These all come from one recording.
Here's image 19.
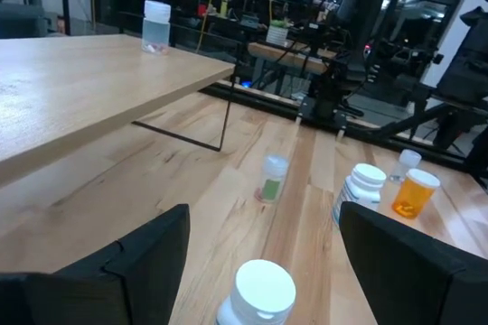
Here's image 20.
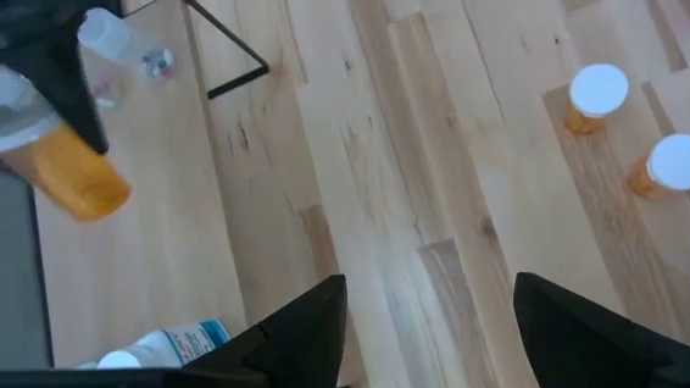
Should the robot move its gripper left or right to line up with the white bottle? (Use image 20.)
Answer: left
